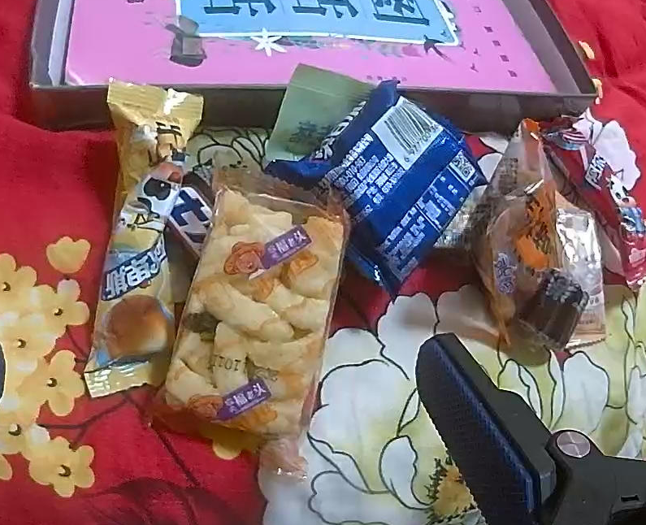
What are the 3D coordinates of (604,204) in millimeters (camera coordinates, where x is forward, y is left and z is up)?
(238, -153, 25)

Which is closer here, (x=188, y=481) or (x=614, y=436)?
(x=188, y=481)

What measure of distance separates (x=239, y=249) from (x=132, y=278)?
3.8 centimetres

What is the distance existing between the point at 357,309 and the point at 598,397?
0.139 metres

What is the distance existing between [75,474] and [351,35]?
248 mm

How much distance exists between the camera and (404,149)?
185 mm

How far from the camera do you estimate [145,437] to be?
159 mm

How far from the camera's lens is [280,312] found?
0.161 metres

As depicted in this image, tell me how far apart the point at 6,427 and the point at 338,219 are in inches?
5.32

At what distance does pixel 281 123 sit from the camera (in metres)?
0.185

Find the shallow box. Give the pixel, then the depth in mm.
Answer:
(55,19), 195 mm

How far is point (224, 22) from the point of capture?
0.782 feet

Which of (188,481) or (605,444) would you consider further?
(605,444)

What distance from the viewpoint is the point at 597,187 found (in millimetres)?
241

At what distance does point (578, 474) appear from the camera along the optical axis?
0.070 metres

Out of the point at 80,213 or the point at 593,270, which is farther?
the point at 593,270

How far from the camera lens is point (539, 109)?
0.826ft

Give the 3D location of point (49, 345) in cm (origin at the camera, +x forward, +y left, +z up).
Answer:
(16.0, 9.7, -3.3)
